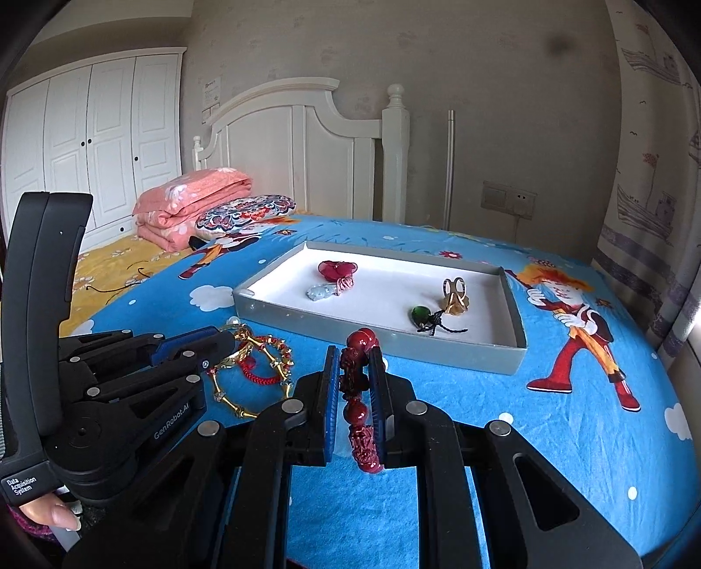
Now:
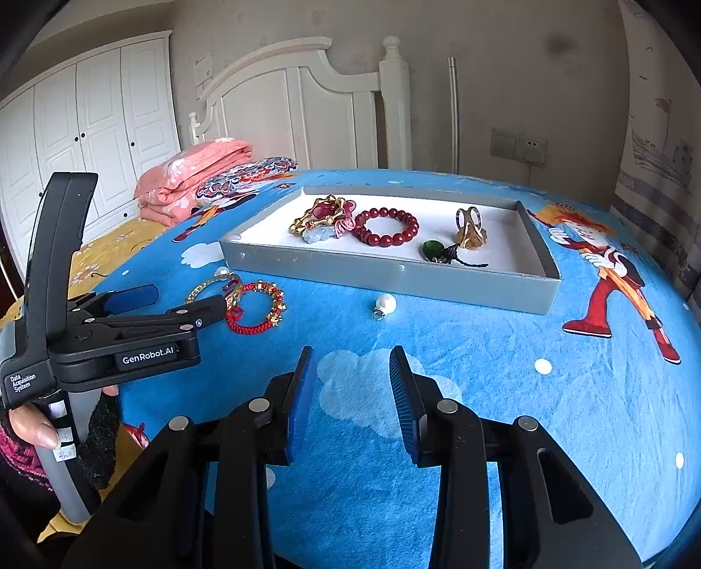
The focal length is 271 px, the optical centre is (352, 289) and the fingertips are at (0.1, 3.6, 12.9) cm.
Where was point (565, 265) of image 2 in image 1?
[538, 326]
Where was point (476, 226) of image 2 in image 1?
[459, 295]
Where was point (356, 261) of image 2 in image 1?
[356, 327]
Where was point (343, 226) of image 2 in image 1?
[344, 284]
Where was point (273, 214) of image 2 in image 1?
[279, 268]
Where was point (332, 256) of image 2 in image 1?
[336, 321]
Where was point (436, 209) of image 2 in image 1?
[426, 273]
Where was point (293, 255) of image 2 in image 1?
[300, 314]
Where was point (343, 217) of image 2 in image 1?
[344, 277]
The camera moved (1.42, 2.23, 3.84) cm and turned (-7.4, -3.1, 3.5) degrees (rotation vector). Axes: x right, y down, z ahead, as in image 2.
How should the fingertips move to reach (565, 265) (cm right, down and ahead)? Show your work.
Same point in image 1: (538, 326)
Lens distortion: too large to triangulate
Estimated depth ≈ 21.4 cm
Right of the camera ≈ 21.9 cm
Down from the camera ≈ -2.5 cm
From the fingertips = (right, down, depth) − fingertips = (21.9, -2.5, 21.4) − (0.1, 3.6, 12.9) = (21.8, -6.1, 8.5) cm
Between the fingers? no
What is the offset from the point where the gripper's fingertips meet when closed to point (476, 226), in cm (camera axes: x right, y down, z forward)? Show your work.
Same point in image 1: (459, 295)
Lens distortion: too large to triangulate
Estimated depth ≈ 22.7 cm
Right of the camera ≈ 11.4 cm
Down from the camera ≈ -5.9 cm
From the fingertips = (right, down, depth) − fingertips = (11.4, -5.9, 22.7) − (0.1, 3.6, 12.9) = (11.3, -9.5, 9.8) cm
Between the fingers? no
